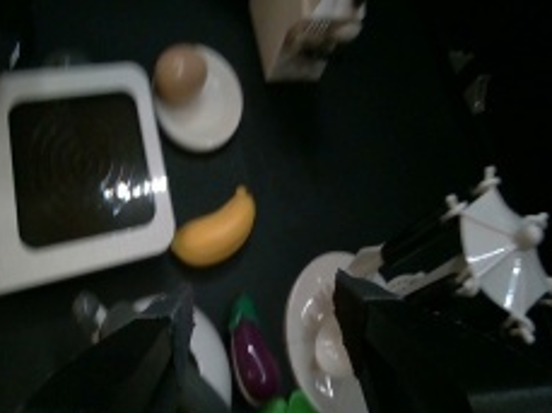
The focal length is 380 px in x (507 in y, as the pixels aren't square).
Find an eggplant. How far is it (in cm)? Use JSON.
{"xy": [256, 353], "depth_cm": 35.1}
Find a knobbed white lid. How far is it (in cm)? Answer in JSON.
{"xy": [196, 92], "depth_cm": 43.2}
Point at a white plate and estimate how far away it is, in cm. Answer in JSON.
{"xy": [300, 336], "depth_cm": 40.5}
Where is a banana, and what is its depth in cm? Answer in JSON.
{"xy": [218, 228], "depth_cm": 39.2}
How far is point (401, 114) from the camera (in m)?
0.54
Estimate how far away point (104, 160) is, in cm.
37.3
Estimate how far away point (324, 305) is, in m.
0.42
